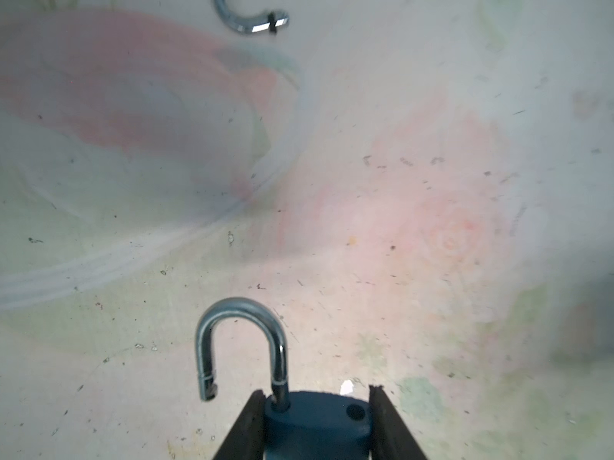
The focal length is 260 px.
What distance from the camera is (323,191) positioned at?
186 mm

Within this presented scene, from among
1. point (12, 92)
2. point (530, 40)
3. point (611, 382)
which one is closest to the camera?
point (12, 92)

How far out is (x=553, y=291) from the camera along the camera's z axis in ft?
0.712

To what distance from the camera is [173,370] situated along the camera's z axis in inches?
6.84

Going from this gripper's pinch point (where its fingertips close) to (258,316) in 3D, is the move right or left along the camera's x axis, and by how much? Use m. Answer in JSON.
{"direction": "left", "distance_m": 0.019}

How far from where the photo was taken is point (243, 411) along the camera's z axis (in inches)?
2.95

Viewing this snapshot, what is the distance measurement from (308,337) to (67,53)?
0.221 metres

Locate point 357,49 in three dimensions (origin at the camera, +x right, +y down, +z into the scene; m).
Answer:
(0.036, -0.116, 0.188)

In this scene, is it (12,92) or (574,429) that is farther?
(574,429)

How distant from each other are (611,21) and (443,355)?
0.953ft

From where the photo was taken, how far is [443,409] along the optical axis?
0.204 m

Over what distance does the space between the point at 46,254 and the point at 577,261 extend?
0.405m

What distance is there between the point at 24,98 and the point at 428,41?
0.258m

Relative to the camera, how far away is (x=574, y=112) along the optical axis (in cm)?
21.5

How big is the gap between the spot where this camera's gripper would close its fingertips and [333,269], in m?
0.104

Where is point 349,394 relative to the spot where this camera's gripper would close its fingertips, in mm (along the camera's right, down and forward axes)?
(31, 62, 102)

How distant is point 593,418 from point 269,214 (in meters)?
0.360

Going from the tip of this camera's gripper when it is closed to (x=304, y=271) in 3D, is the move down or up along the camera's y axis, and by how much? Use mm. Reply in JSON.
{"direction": "up", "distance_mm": 29}

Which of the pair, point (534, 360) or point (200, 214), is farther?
point (534, 360)

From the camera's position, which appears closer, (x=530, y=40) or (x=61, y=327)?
(x=61, y=327)

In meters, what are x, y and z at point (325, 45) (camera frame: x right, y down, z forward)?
(0.013, -0.116, 0.185)

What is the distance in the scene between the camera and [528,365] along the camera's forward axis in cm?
21.5

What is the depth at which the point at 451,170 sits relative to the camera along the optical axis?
0.656 ft

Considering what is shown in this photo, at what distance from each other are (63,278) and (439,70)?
28.6cm

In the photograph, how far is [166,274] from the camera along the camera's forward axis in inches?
6.79

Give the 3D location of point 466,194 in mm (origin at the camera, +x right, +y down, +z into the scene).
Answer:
(127, -25, 202)

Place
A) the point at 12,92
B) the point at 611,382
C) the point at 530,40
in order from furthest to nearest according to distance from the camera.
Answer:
the point at 611,382, the point at 530,40, the point at 12,92
